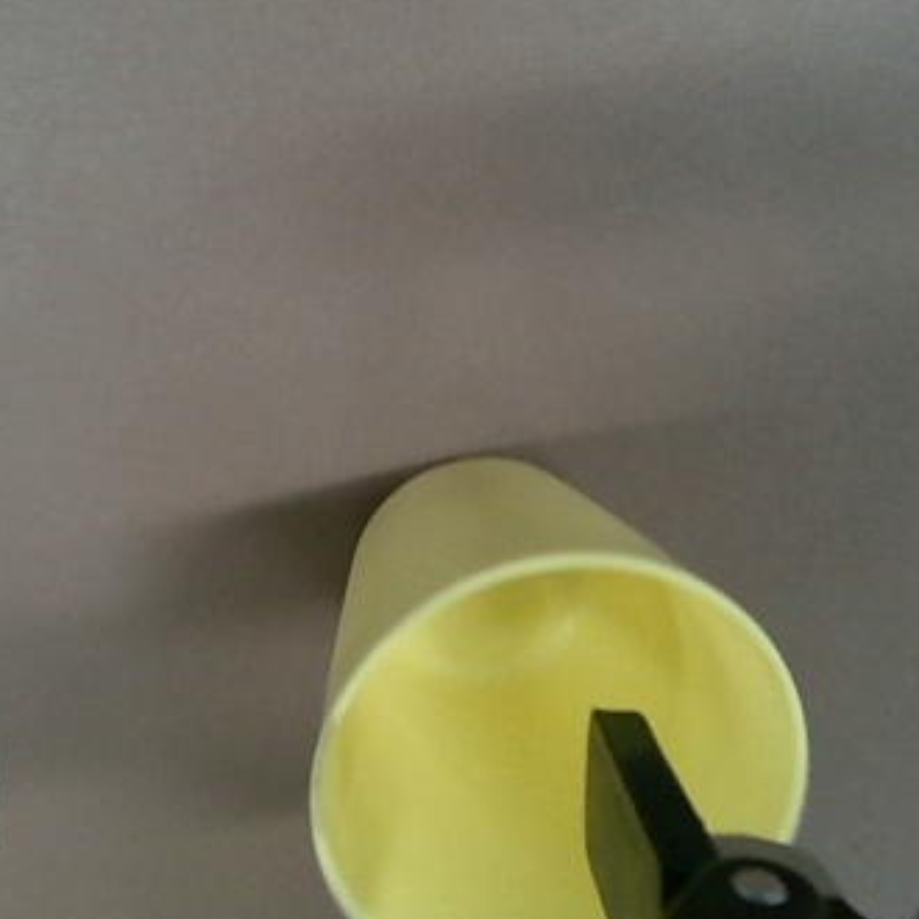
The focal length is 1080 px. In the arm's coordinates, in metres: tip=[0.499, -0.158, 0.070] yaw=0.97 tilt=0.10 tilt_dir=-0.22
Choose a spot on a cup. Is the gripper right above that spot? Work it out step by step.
Cup: pixel (508, 611)
Spot straight below the gripper: (294, 584)
Offset right in the picture ≈ 0.048 m
Offset up in the picture ≈ -0.007 m
Picture right, in the arm's axes = (cos(yaw), sin(yaw)) = (cos(0.97), sin(0.97)) = (0.565, 0.825)
Picture up, in the arm's axes = (-sin(yaw), cos(yaw)) = (-0.825, 0.565)
Move = offset right · picture right + offset up · picture up = 0.048 · (0.565, 0.825) + (-0.007) · (-0.825, 0.565) = (0.033, 0.036) m
New position = tip + move = (0.499, -0.158) + (0.033, 0.036) = (0.532, -0.122) m
Length of the move = √(0.033² + 0.036²) = 0.049 m
Lined up (within 0.02 m)? 0.049 ≥ 0.02, so no
